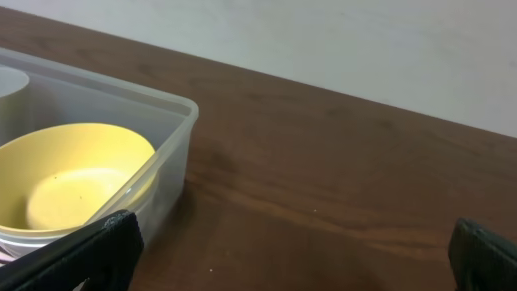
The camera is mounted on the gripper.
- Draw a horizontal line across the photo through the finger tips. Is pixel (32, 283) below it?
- yes
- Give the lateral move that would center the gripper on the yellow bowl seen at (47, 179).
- left by 19.4 centimetres
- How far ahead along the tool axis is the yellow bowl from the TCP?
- ~14.1 centimetres
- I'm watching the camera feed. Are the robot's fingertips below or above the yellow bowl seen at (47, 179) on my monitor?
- below
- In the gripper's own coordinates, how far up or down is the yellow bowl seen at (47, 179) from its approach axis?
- down by 7.6 centimetres
